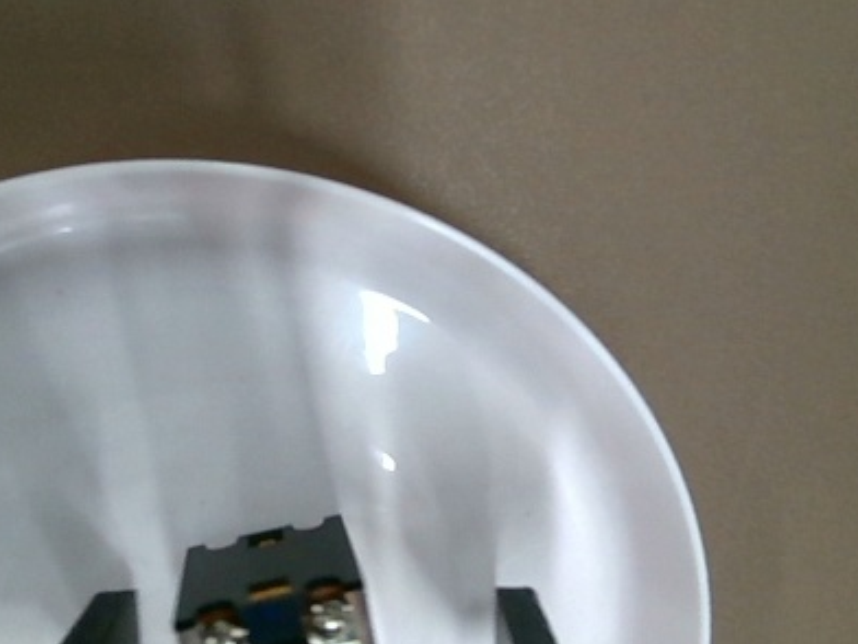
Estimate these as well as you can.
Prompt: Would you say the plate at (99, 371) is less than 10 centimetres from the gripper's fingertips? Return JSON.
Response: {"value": true}

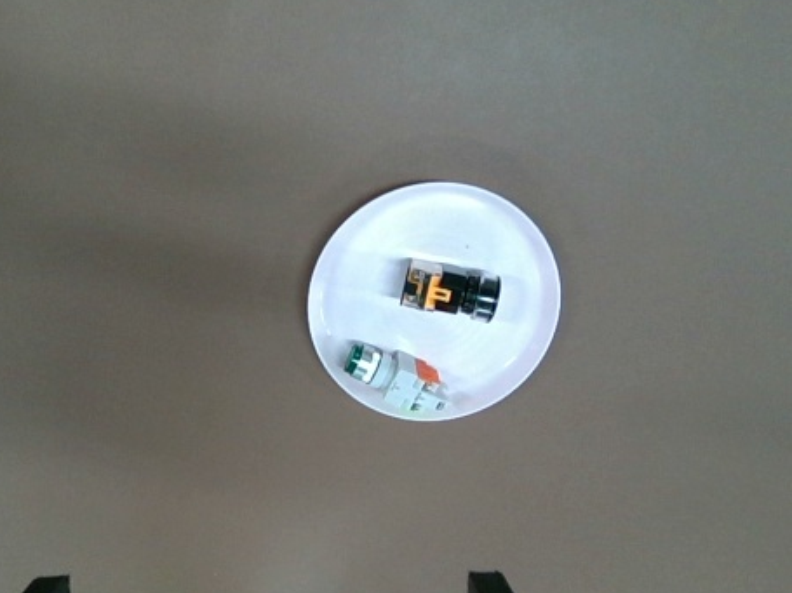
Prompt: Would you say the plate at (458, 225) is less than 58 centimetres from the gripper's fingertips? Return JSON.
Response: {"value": true}

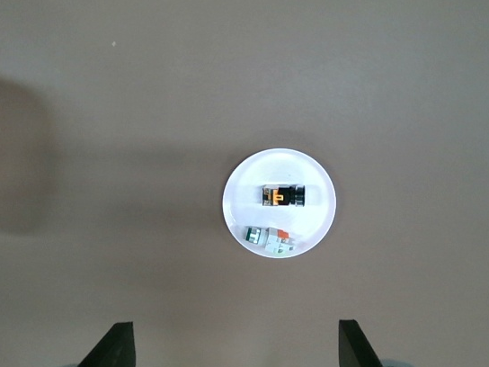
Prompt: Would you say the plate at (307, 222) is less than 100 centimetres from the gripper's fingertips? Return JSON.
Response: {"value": true}

